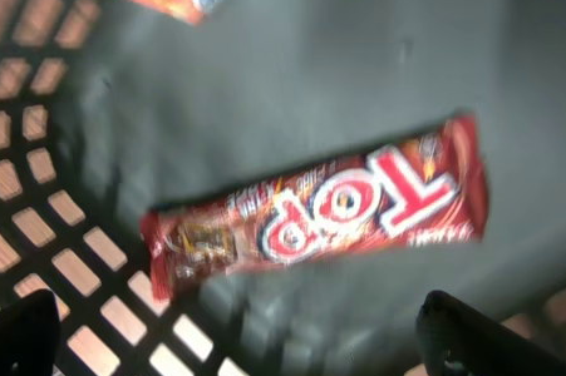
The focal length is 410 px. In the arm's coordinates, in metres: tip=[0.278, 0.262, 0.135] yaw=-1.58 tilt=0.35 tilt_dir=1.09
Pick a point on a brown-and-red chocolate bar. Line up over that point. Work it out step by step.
Brown-and-red chocolate bar: at (397, 197)
Where the gripper would land: (305, 177)
Offset right in the image: about 0.040 m
Offset up in the image: about -0.003 m
Image right, in the arm's axes = (cos(yaw), sin(yaw)) = (cos(-1.58), sin(-1.58)) = (-0.009, -1.000)
Image up, in the arm's axes = (-sin(yaw), cos(yaw)) = (1.000, -0.009)
Move = offset right * image right + offset up * image up = 0.040 * (-0.009, -1.000) + (-0.003) * (1.000, -0.009) = (-0.003, -0.040) m
Target = tip + move = (0.278, 0.262) + (-0.003, -0.040) = (0.275, 0.222) m
Distance to move = sqrt((-0.003)^2 + (-0.040)^2) = 0.040 m
Lined up before moving (within 0.02 m)? 0.040 >= 0.02, so no
